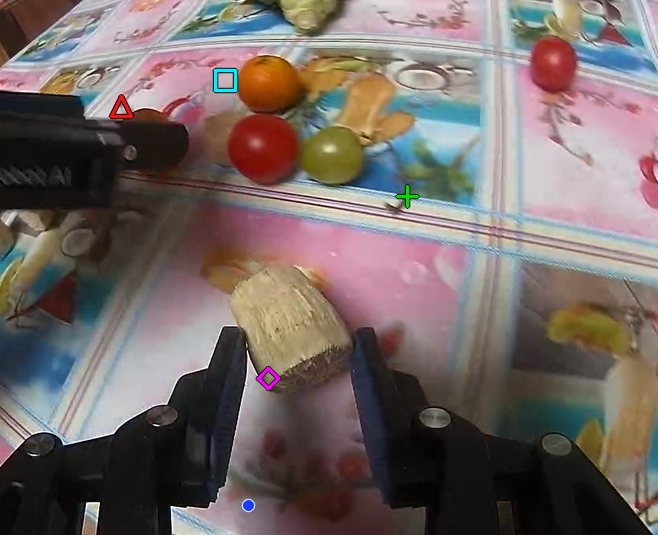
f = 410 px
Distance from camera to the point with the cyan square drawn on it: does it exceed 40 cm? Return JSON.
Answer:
{"answer": false}
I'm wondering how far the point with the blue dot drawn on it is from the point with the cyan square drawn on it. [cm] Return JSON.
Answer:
{"answer_cm": 24.0}
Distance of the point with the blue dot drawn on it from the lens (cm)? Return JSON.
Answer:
{"answer_cm": 11.6}
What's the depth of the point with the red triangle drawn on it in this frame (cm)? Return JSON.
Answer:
{"answer_cm": 25.3}
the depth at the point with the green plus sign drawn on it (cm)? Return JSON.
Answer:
{"answer_cm": 17.2}
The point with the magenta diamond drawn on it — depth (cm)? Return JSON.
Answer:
{"answer_cm": 10.6}
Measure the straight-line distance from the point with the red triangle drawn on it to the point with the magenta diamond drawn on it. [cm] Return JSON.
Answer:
{"answer_cm": 24.4}
